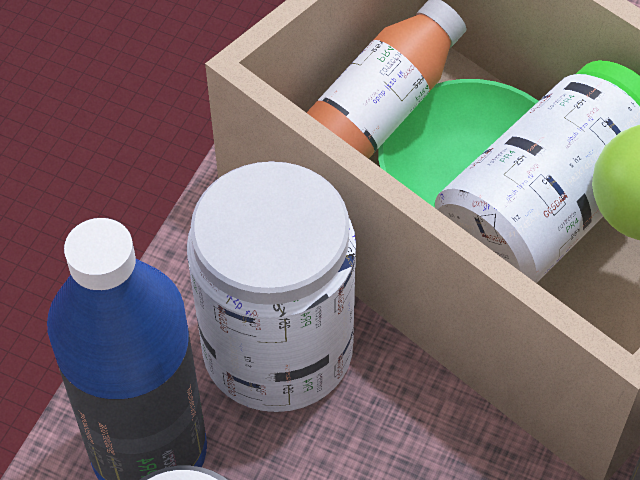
What's the camera's distance to the jar at 545,170? I need it in cm. Roughly is fine. Write numbers in words.
Seventy-eight centimetres
What's the camera's distance to the spot at pixel 623,188? I need it in cm. Roughly is fine. Write numbers in words.
Seventy-four centimetres
What's the camera's distance to the spot at pixel 254,111? I need it in cm. Roughly is fine. Write numbers in words.
Eighty centimetres
What's the camera's distance to the bottle at 389,78? I need it in cm. Roughly is fine. Write numbers in words.
Eighty-five centimetres
What's the camera's distance to the spot at pixel 104,251? I need it in cm. Roughly is fine. Write numbers in words.
Sixty-three centimetres
What's the camera's distance to the spot at pixel 98,108? I need it in cm. Roughly is fine. Write numbers in words.
One hundred ninety-six centimetres
So how far away from us is the spot at pixel 54,25 in this picture? I need it in cm. Roughly is fine. Write numbers in words.
Two hundred five centimetres
